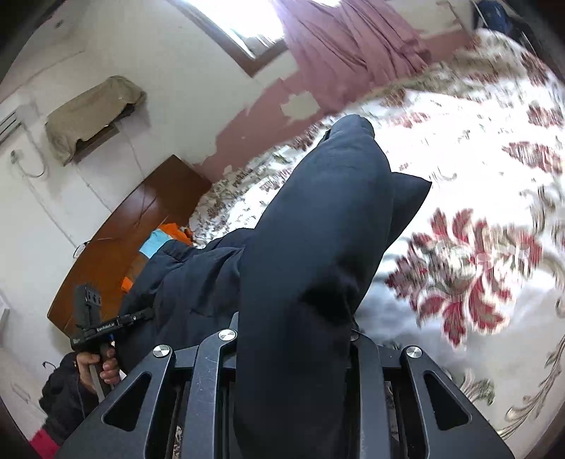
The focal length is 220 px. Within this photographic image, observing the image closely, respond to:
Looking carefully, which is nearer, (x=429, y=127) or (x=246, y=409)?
(x=246, y=409)

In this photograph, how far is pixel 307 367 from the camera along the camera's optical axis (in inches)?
2.56

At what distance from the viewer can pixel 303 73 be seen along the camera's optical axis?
88.1 cm

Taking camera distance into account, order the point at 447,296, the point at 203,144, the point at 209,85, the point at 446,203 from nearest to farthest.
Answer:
1. the point at 447,296
2. the point at 446,203
3. the point at 209,85
4. the point at 203,144

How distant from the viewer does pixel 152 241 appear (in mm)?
1075

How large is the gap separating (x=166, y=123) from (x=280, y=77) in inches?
37.22

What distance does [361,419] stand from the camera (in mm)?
42

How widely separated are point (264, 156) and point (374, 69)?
73.1 centimetres

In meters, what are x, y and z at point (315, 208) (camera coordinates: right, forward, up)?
(0.015, 0.103, 0.015)

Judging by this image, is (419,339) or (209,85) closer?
(419,339)

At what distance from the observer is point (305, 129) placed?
1.15 m

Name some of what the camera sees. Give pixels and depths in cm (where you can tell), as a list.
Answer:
- bed cover [477, 159]
- wooden headboard [134, 230]: 109.3 cm
- jacket [318, 230]: 9.4 cm

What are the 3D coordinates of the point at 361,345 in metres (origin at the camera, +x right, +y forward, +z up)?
(0.030, 0.074, -0.042)

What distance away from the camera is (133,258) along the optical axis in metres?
0.97

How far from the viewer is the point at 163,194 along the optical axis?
51.27 inches

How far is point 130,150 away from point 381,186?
1727 millimetres

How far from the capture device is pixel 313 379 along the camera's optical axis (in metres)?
0.06

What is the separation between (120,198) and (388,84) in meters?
1.68
